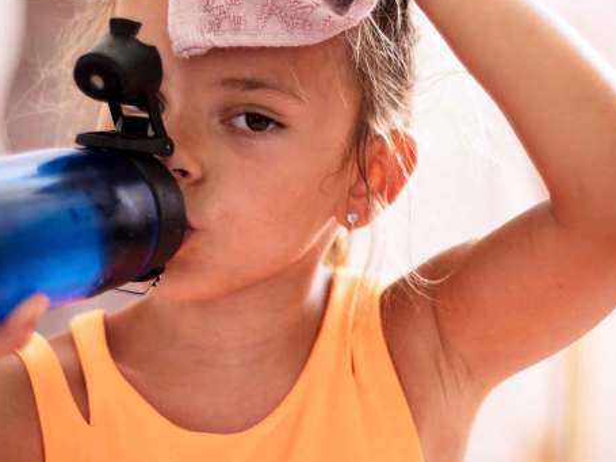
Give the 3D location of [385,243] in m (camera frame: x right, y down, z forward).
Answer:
(0.05, 0.01, 0.97)

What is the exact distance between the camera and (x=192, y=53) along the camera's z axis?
0.65 meters

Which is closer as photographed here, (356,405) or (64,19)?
(356,405)

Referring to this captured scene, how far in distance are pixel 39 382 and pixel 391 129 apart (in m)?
0.22

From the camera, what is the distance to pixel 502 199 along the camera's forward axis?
1.62m

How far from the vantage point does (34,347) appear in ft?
2.43

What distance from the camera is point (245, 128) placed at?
0.68 meters

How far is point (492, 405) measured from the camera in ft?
5.52

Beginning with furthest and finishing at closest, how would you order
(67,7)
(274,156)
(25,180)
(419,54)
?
(67,7) > (419,54) > (274,156) > (25,180)

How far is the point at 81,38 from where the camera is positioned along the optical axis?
0.85 meters

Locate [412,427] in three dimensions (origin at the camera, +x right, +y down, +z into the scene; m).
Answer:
(0.05, 0.10, 0.76)

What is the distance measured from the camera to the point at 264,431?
0.74 metres

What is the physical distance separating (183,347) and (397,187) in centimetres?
14

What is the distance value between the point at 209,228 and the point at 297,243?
0.07m

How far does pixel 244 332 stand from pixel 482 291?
127mm

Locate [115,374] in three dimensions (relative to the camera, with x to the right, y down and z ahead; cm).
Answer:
(-10, 7, 74)

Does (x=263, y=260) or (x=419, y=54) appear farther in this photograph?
(x=419, y=54)

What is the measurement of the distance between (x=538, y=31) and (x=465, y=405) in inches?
8.6

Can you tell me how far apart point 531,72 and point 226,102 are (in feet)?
0.47

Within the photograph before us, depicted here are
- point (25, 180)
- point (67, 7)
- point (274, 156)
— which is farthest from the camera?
point (67, 7)

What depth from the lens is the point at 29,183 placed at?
21.6 inches

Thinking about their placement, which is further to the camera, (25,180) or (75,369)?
(75,369)

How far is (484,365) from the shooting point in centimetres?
78
